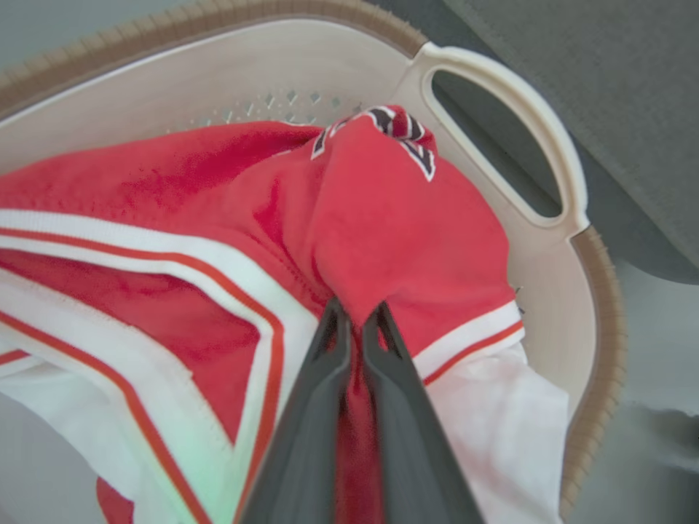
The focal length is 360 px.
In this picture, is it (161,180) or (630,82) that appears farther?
(630,82)

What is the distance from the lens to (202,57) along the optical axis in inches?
6.00

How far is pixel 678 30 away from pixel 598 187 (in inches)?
3.88

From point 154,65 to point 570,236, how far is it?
0.607ft

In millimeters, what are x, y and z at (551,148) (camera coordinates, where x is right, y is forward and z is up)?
(78, 137, 44)

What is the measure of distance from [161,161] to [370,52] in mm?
103

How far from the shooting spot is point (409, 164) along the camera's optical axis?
5.36 inches

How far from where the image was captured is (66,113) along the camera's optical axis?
0.436 feet

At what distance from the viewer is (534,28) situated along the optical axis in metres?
0.210

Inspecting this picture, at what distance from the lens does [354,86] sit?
0.182 m

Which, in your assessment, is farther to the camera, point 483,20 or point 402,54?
point 483,20

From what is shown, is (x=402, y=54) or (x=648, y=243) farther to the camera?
(x=648, y=243)

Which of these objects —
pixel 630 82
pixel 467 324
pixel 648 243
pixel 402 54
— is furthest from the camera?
pixel 648 243

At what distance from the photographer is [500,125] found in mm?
263

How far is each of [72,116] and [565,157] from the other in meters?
0.190

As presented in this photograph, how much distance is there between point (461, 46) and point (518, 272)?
0.542 ft

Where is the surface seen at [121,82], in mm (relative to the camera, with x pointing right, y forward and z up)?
(-89, 138, 70)

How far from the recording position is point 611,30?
0.618 ft

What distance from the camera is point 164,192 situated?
0.145m

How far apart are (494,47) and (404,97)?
0.349ft

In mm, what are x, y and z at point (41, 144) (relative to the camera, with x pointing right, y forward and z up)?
(-119, 134, 46)

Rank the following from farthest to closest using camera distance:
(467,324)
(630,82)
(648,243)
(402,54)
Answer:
1. (648,243)
2. (630,82)
3. (402,54)
4. (467,324)

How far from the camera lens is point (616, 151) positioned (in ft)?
0.736
